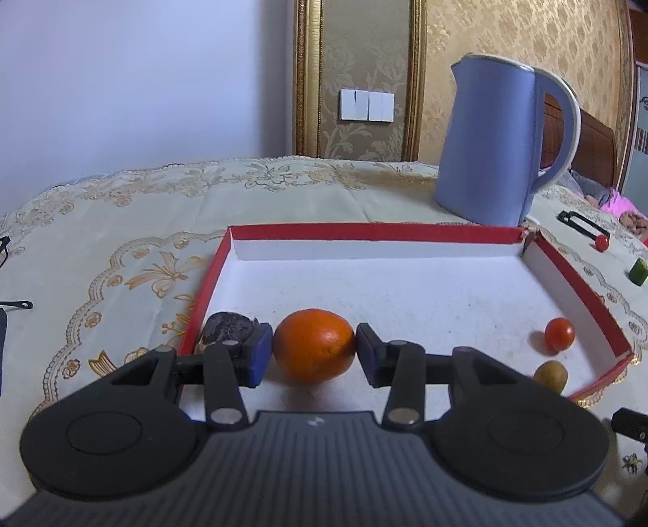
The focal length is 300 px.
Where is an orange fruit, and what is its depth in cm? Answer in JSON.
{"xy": [314, 344], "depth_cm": 13.0}
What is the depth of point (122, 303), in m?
0.212
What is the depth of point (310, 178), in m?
0.479
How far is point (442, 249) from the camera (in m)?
0.276
